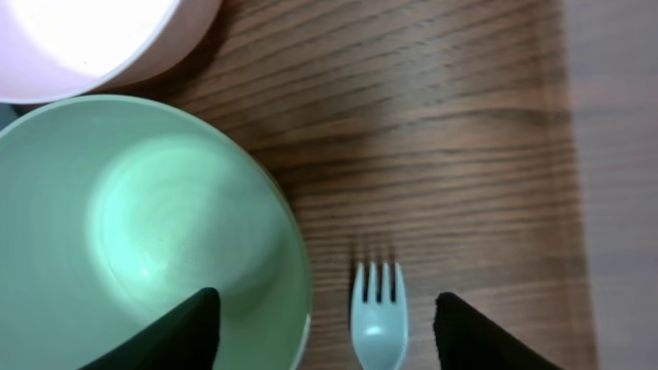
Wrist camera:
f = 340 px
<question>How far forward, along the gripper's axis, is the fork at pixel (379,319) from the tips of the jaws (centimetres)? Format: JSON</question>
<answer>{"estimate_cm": 3.5}</answer>
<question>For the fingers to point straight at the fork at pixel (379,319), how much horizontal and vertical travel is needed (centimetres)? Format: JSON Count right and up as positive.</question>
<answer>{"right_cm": 2.2, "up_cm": -4.4}</answer>
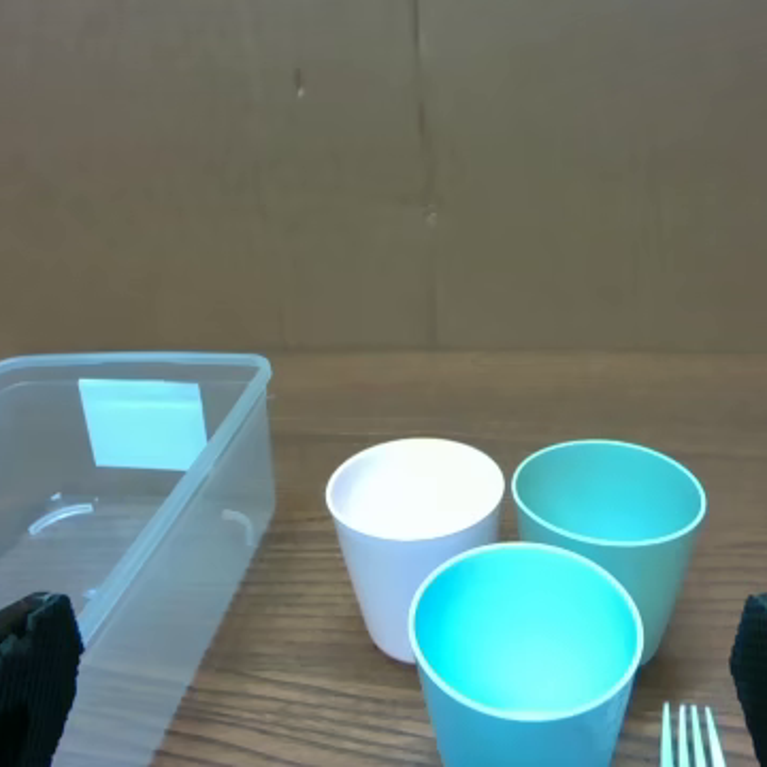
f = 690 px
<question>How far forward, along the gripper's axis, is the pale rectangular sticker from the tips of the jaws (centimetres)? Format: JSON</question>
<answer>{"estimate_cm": 30.9}</answer>
